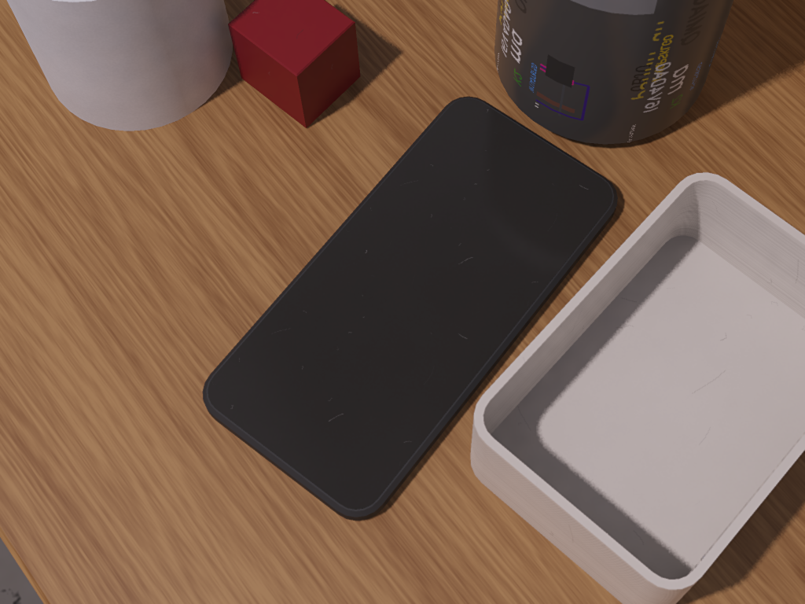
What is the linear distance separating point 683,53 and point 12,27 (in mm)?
250

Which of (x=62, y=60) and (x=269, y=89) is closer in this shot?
(x=62, y=60)

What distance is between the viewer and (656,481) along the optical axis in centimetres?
40.0

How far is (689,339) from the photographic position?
419 millimetres

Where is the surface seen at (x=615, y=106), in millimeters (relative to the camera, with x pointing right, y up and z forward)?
(71, 65, 424)

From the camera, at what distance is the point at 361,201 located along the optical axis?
44.6 cm

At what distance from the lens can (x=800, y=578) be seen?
1.281ft

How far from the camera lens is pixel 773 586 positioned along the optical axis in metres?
0.390

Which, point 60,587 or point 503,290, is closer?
point 60,587

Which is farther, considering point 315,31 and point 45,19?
point 315,31

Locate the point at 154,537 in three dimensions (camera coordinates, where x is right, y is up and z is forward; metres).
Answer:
(-0.078, -0.074, 0.401)

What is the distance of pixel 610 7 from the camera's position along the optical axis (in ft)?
1.233

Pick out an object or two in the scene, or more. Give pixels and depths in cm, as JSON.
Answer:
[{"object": "phone", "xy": [409, 306], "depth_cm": 42.1}]

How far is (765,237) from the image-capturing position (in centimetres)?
40.2

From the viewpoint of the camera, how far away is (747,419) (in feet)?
1.338

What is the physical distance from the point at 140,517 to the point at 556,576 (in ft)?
0.435

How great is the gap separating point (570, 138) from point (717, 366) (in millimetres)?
96

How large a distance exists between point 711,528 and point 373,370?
4.61 inches
